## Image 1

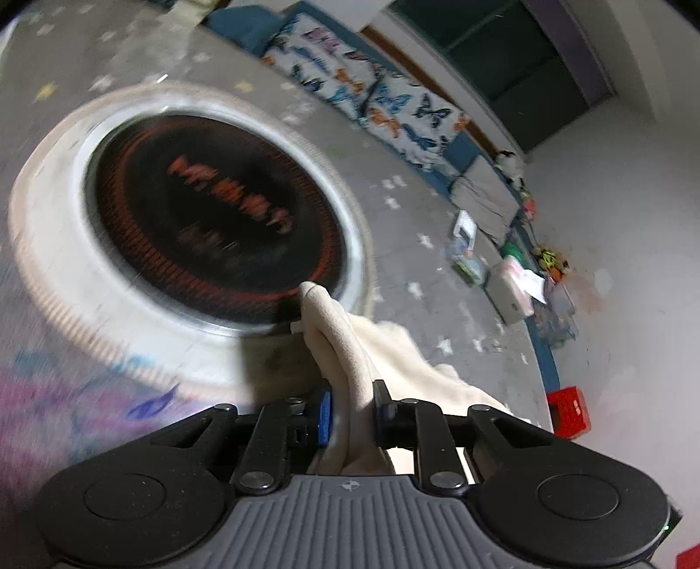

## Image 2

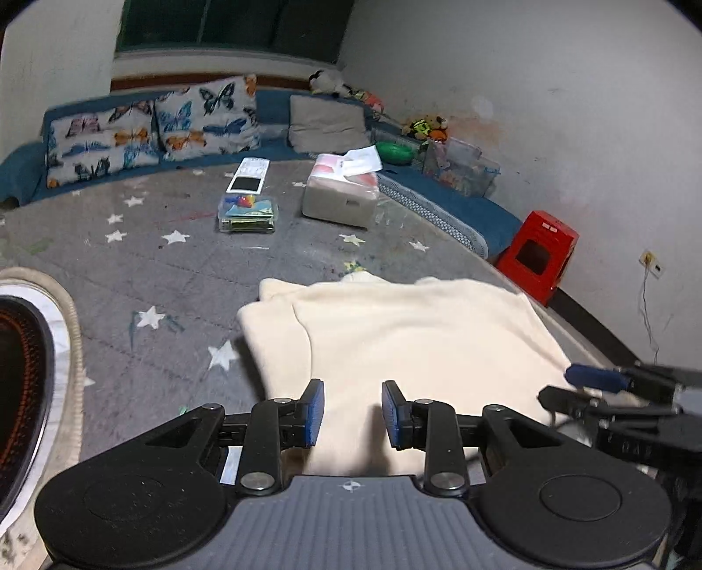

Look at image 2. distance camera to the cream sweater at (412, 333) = 23.2 centimeters.
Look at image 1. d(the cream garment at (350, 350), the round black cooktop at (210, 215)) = 14.6 centimeters.
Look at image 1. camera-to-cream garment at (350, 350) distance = 15.0 centimeters.
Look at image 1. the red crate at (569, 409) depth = 146.4 centimeters.
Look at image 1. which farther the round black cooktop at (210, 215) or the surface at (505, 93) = The surface at (505, 93).
